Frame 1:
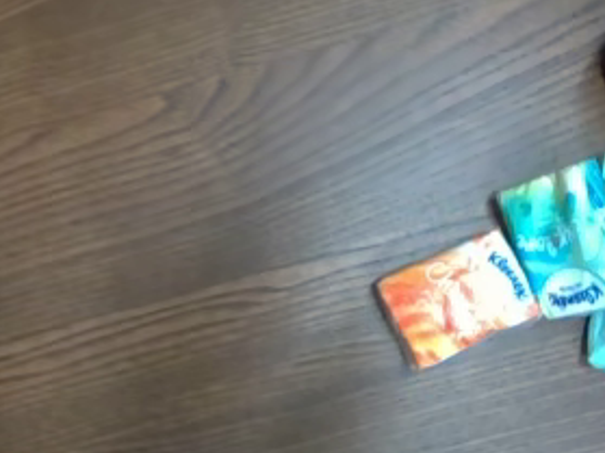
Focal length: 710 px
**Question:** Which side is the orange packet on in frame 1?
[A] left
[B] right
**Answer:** [B]

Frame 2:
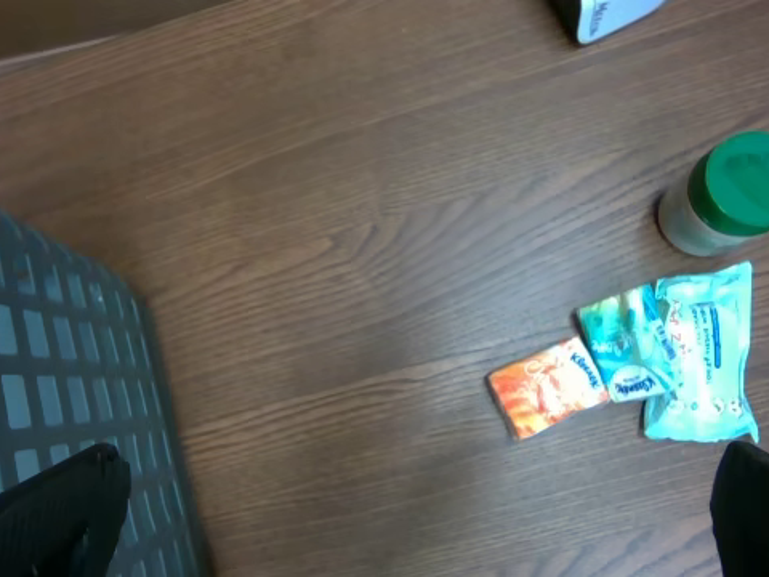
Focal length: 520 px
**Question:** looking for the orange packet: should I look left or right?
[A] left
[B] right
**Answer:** [B]

